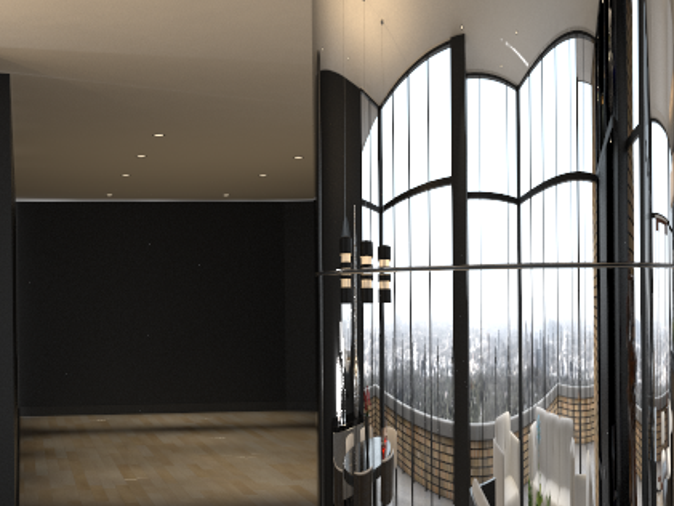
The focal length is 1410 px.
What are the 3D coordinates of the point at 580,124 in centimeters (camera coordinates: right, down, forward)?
(41, -22, 243)

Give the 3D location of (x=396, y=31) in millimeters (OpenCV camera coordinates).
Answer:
(105, -400, 2592)

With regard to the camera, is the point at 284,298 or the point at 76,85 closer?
the point at 76,85

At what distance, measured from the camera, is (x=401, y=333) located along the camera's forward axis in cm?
257

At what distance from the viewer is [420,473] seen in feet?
8.30

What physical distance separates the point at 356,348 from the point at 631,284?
54 centimetres

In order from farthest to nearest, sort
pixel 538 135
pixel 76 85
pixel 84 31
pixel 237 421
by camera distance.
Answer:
pixel 237 421 → pixel 76 85 → pixel 84 31 → pixel 538 135

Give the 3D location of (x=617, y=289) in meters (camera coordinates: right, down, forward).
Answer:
(0.47, 0.06, 2.43)

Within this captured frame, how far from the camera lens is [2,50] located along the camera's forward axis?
23.7 ft

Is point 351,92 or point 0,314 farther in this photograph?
point 0,314

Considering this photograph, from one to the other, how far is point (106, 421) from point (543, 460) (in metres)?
14.8

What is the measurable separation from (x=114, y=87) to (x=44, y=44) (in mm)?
1468

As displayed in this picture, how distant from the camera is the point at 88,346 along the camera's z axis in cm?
1781

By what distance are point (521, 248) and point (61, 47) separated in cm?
514

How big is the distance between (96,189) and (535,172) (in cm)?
1411

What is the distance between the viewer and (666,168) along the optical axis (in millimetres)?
2526

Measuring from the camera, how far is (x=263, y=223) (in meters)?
18.4

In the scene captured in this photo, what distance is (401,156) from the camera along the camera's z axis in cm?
258

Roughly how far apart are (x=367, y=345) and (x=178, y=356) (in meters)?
15.6

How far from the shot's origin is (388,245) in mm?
2602

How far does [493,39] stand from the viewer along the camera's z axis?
97.1 inches

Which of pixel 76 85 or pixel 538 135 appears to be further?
pixel 76 85

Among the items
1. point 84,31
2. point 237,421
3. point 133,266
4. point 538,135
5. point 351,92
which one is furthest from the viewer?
point 133,266
